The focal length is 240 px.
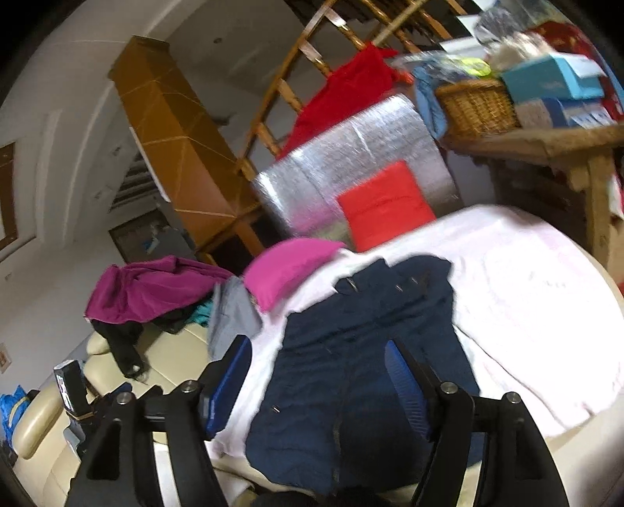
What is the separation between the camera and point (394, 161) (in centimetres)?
103.6

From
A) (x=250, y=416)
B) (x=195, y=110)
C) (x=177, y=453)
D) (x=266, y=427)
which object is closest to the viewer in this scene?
(x=177, y=453)

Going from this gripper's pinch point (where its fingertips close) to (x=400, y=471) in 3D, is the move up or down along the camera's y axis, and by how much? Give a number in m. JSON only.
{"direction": "down", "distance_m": 0.221}

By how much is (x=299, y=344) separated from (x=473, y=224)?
667 millimetres

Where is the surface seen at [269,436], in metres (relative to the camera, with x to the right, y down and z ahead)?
(-0.090, 0.314, 0.380)

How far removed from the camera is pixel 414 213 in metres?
0.950

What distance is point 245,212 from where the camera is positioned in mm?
1223

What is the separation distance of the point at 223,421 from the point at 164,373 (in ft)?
2.958

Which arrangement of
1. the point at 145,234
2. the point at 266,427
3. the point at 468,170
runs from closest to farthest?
the point at 266,427 → the point at 468,170 → the point at 145,234

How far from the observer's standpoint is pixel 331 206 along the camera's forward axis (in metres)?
1.250

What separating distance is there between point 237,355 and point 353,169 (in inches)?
46.81

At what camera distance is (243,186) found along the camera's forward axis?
1325mm

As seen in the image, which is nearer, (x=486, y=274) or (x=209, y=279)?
(x=486, y=274)

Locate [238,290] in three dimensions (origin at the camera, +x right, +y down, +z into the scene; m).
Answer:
(-0.348, 0.077, 1.047)

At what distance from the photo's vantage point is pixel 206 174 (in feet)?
3.634

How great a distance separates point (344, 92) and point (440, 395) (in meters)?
1.274

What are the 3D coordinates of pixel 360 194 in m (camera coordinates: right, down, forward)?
(0.220, -0.389, 1.115)

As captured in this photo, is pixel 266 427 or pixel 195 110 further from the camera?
pixel 195 110

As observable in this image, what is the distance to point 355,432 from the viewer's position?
308mm

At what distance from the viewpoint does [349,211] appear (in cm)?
114.7

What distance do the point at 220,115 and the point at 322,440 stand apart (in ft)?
14.077

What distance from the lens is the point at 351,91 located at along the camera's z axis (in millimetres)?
918

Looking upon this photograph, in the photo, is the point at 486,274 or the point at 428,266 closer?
the point at 486,274

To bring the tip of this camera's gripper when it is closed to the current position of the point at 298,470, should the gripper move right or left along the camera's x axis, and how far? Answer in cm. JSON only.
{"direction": "left", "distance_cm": 2.9}

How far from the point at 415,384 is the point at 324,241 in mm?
870

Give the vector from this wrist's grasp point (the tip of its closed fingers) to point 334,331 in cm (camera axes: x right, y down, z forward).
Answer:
(4.1, 9.7, 41.5)

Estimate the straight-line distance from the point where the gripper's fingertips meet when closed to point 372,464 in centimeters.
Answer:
26.7
